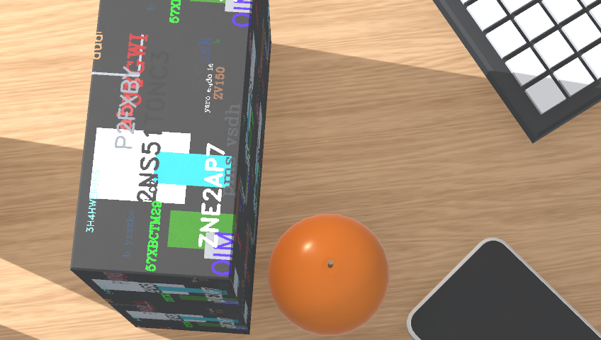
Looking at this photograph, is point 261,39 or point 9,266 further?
point 9,266

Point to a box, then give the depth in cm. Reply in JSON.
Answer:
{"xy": [174, 161], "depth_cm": 47.2}

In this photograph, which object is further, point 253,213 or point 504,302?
point 504,302

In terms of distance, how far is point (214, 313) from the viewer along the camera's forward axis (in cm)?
56.9

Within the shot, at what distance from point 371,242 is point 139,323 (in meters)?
0.128

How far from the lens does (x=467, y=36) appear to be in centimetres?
67.8

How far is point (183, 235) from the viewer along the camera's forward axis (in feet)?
1.525

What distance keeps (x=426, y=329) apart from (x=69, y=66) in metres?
0.247

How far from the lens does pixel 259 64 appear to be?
577 mm

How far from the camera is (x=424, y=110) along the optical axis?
682 millimetres

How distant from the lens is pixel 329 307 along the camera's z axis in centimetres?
60.2

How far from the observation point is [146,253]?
0.463 m

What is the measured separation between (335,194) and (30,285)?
0.172 metres

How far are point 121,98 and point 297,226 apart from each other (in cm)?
16.9

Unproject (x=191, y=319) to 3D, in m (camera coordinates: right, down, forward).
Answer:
(-0.053, 0.073, 0.597)

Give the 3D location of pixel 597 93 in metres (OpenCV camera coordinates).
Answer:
(0.163, -0.042, 0.670)

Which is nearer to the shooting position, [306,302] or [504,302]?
[306,302]

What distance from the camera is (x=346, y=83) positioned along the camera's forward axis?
685 millimetres
